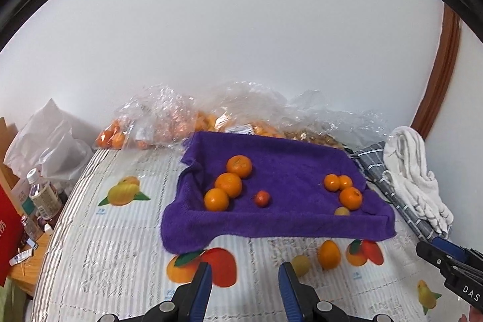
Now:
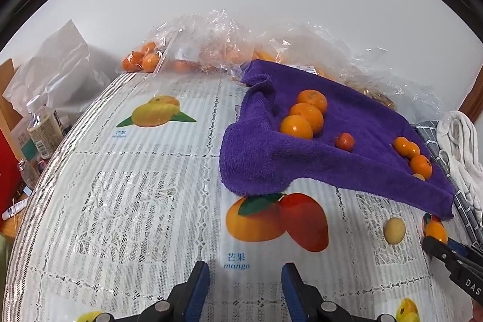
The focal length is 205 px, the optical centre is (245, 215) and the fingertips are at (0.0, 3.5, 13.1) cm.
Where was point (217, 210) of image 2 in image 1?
[161, 264]
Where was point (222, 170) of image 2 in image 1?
[163, 238]
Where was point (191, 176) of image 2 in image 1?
[146, 242]
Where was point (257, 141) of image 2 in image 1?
[179, 220]
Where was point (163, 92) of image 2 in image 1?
[128, 173]
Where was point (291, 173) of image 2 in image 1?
[210, 234]
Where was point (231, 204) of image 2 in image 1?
[169, 260]
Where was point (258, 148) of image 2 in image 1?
[180, 224]
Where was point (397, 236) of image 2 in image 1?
[304, 269]
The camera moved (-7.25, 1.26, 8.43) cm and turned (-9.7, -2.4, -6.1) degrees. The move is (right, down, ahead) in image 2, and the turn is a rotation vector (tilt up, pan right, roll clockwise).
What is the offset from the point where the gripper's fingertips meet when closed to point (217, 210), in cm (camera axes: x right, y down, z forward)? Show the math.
Match in image 1: (161, 264)
Lens distortion: too large to triangulate
Depth ≈ 14.8 cm
Right of the camera = (x − centre x) × depth / focal length = (217 − 245) × 14.8 / 205 = -2.0 cm
Down from the camera = (y − centre y) × depth / focal length = (210 − 215) × 14.8 / 205 = -0.4 cm
Offset = (right, down, depth) − fingertips = (-2.0, -0.4, 14.8) − (0.0, 3.5, 13.1) = (-2.0, -3.9, 1.7) cm
Between the fingers? no
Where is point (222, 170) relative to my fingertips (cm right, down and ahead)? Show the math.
Match in image 1: (163, 238)
Lens distortion: too large to triangulate
Depth ≈ 15.1 cm
Right of the camera = (x − centre x) × depth / focal length = (222 − 245) × 15.1 / 205 = -1.7 cm
Down from the camera = (y − centre y) × depth / focal length = (170 − 215) × 15.1 / 205 = -3.3 cm
Offset = (right, down, depth) − fingertips = (-1.7, -3.3, 15.1) − (0.0, 3.5, 13.1) = (-1.7, -6.8, 2.0) cm
Between the fingers? no
